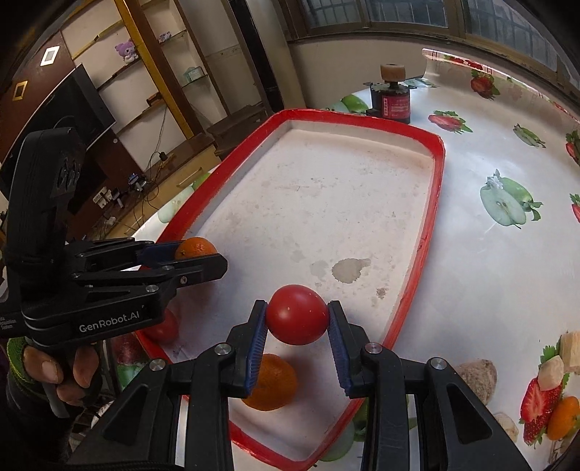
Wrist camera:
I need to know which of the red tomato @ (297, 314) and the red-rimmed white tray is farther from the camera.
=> red-rimmed white tray
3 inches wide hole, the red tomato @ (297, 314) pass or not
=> yes
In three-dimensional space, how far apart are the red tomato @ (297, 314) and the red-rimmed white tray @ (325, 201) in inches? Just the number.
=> 4.6
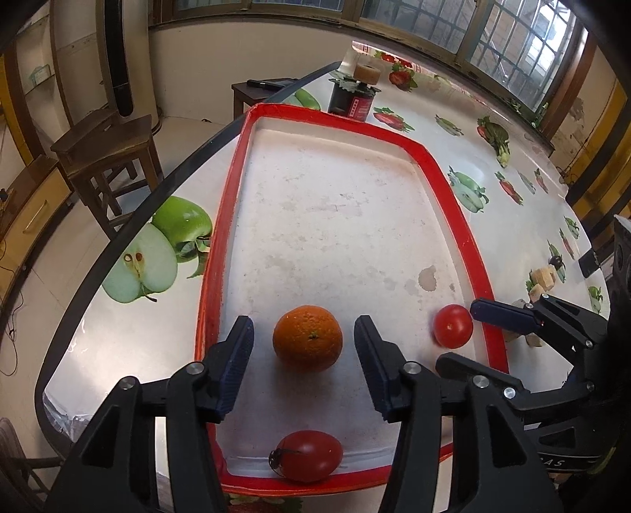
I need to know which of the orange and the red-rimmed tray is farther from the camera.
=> red-rimmed tray
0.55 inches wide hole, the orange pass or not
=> no
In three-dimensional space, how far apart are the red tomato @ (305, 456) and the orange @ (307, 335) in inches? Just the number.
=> 2.4
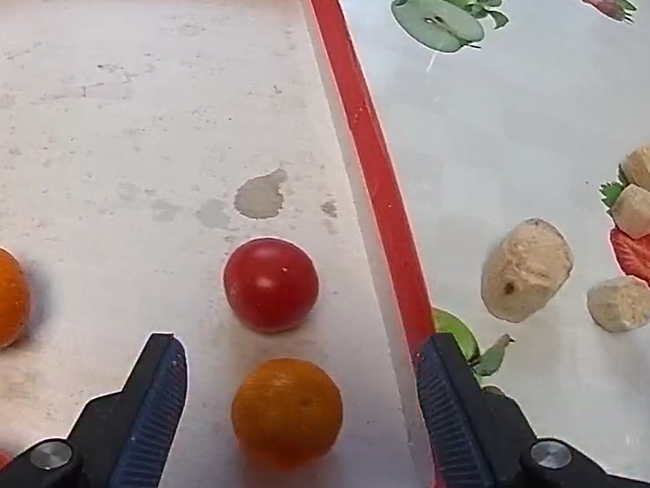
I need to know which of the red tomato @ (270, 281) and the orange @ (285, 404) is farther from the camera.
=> red tomato
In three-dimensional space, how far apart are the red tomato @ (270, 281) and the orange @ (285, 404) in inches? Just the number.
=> 1.6
